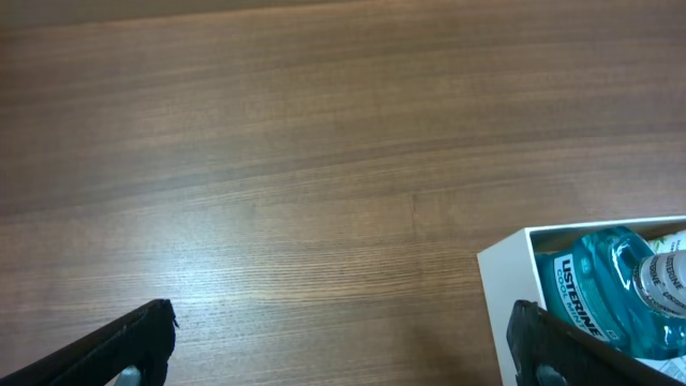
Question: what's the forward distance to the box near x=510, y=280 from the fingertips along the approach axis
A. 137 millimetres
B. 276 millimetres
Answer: A

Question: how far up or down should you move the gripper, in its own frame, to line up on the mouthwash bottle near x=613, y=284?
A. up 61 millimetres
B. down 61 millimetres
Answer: B

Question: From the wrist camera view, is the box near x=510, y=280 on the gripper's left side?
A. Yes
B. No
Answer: B

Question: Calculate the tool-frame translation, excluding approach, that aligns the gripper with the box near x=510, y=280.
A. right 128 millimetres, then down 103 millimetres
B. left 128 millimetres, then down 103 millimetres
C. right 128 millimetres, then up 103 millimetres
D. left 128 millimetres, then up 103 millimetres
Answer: A

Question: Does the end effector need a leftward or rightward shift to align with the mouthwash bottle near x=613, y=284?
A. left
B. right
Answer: B

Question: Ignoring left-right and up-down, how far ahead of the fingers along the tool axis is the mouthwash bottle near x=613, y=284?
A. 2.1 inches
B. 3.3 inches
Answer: B

